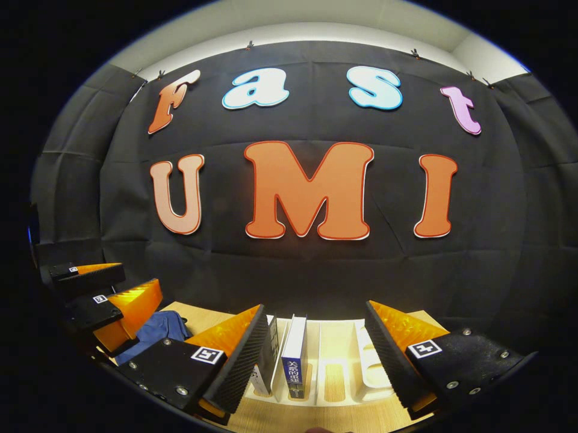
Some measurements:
- Which is farther out, pixel x=272, y=298 or pixel x=291, y=177?
- pixel x=272, y=298
- Camera distance of pixel x=182, y=183?
- 61.0 cm
- Estimate the distance that separates pixel x=182, y=183 and pixel x=291, y=177.
- 39.4 cm
- Would you say pixel x=330, y=171 sits under 41 cm away from the camera?
- no
- How far away from the viewer does pixel x=407, y=198 sit?
- 50.7 cm
- Can you tell how far pixel x=249, y=92 is from the camera?
- 56.5 cm
- What's the z-distance of pixel x=298, y=132 from the camera?
- 54.1 cm
